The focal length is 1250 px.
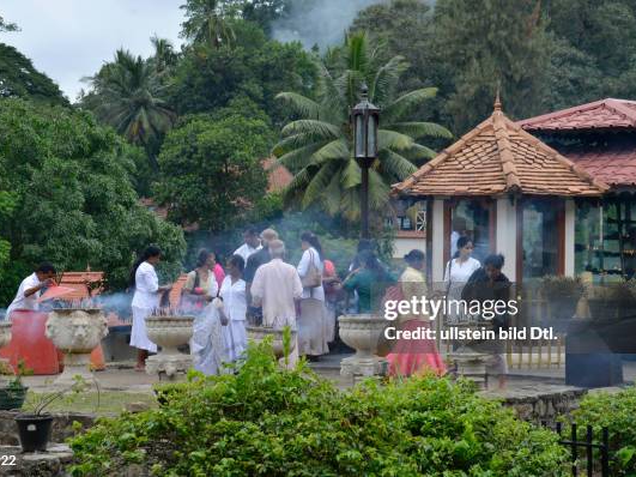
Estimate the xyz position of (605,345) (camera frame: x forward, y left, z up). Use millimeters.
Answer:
(15470, -3552, -1325)

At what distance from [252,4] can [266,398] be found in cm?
6756

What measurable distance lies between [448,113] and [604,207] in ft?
95.3

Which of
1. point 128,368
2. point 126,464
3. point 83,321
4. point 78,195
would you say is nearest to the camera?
point 126,464

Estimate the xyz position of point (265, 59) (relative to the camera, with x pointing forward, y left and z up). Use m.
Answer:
(52.92, 2.23, 7.59)

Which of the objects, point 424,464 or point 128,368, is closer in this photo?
point 424,464

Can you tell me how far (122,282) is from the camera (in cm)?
2271

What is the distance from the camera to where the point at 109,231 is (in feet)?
74.0

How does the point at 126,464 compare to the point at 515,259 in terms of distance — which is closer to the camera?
the point at 126,464

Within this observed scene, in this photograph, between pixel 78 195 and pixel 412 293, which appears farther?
pixel 78 195

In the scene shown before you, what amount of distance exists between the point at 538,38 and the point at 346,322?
3827 centimetres

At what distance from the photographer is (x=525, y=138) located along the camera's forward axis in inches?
806

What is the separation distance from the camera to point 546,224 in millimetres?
19822

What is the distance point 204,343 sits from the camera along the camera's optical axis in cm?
1469

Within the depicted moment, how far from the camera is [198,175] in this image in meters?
41.5

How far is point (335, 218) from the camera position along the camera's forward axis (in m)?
44.9

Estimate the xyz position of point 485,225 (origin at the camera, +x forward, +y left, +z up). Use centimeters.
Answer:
(2008, -269, 20)

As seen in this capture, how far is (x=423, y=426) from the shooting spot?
8.07 metres

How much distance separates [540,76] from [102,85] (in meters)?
22.3

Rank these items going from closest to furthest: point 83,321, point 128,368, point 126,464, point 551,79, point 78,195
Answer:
point 126,464 → point 83,321 → point 128,368 → point 78,195 → point 551,79

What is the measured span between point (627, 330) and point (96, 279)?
10744 mm

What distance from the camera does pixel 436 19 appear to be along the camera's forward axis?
54.4 m

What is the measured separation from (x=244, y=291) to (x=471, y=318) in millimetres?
2801
